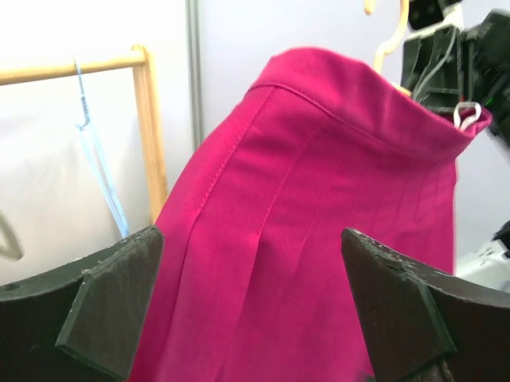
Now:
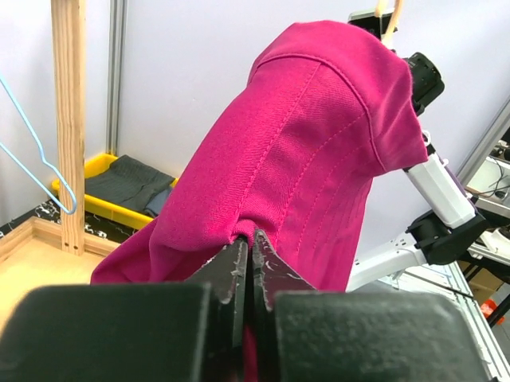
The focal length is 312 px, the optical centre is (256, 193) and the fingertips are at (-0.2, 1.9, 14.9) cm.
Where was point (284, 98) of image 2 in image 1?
[240, 122]
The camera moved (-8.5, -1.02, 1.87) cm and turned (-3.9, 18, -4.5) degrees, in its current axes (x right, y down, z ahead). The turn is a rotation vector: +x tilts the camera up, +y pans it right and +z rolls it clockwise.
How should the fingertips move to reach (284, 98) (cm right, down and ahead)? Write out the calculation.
In image 1: (240, 122)
Lens distortion: small
Without the rotation = (240, 122) rotated by (3.9, -18, 4.5) degrees = (143, 88)
Shift in x = 143 - 284 = -141 px
Pixels from centre = 143 - 256 = -113 px
Depth = (focal length * move right - pixels from centre * move ahead) / shift = (312 * (-8.5) - (-113) * 1.87) / (-141) = (-2652 - (-211.31)) / (-141) = -2440.69 / (-141) = 17.3 cm
Right of the camera = (x - centre x) * depth / focal length = (284 - 256) * 17.3 / 312 = 1.6 cm
Down from the camera = (y - centre y) * depth / focal length = (98 - 193) * 17.3 / 312 = -5.3 cm
From the fingertips = (right, down, depth) - fingertips = (1.6, -5.3, 17.3) - (-0.2, 1.9, 14.9) = (1.8, -7.2, 2.4) cm
If I closed now, would that point be between the fingertips? no
